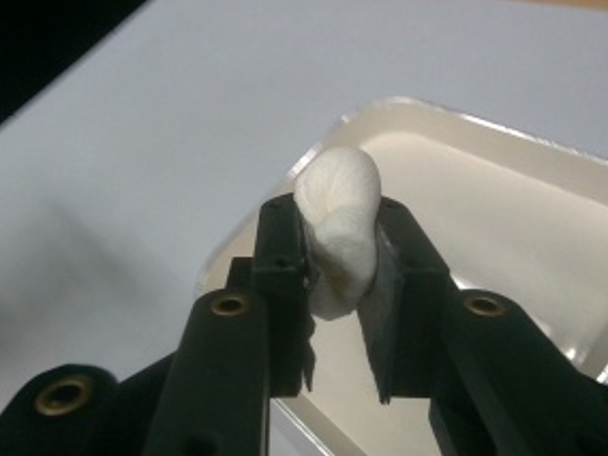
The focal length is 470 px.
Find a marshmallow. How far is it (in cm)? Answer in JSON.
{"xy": [337, 189], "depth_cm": 10.0}
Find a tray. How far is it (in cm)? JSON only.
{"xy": [557, 230], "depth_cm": 18.8}
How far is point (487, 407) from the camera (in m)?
0.06
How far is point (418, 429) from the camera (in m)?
0.16
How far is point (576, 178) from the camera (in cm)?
18.9
